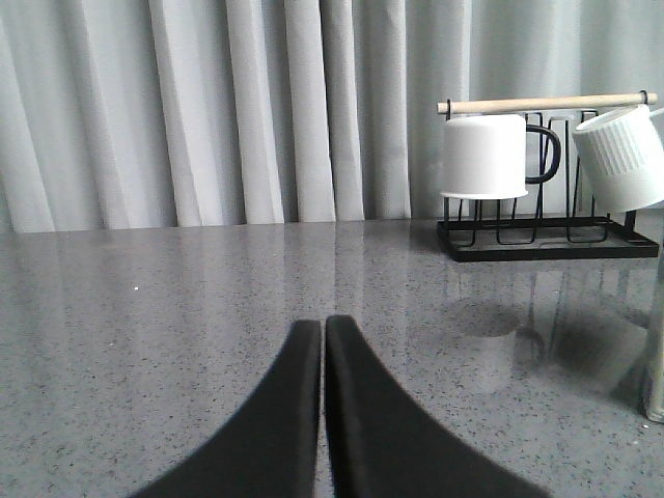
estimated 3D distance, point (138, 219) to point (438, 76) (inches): 20.2
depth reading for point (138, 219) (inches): 31.3
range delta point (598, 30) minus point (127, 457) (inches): 16.8
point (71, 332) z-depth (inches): 18.1
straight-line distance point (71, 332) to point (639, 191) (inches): 22.9
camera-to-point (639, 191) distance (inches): 21.4
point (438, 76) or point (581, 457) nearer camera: point (581, 457)
